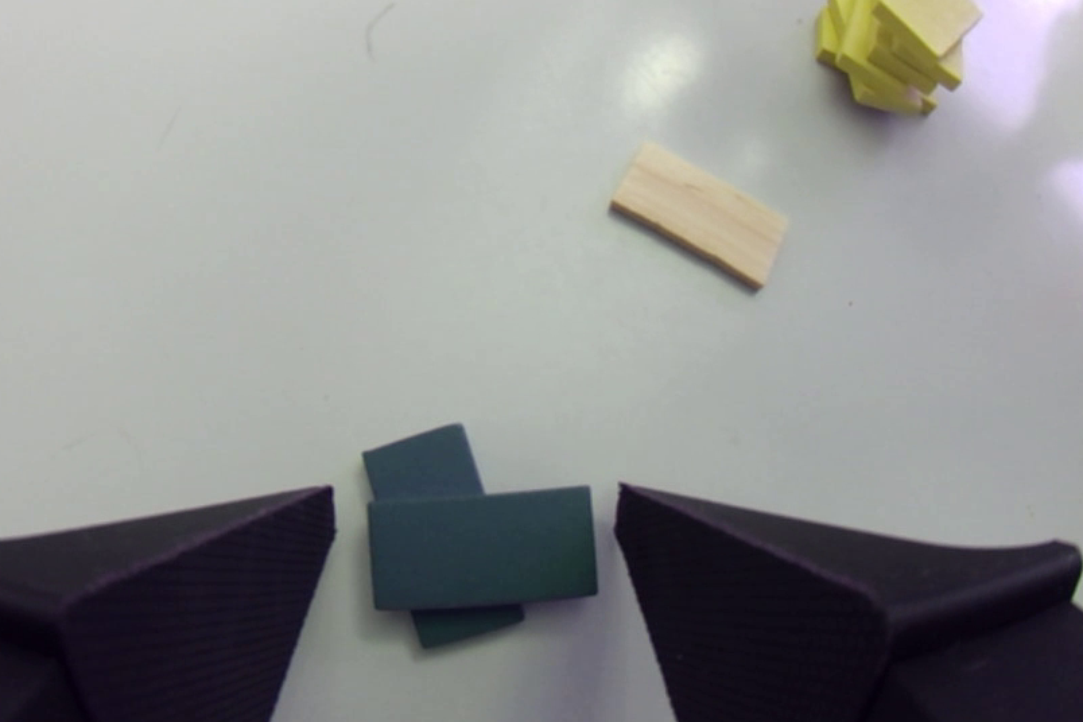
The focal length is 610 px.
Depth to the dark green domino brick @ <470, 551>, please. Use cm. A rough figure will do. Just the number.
11

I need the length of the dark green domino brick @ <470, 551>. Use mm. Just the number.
43

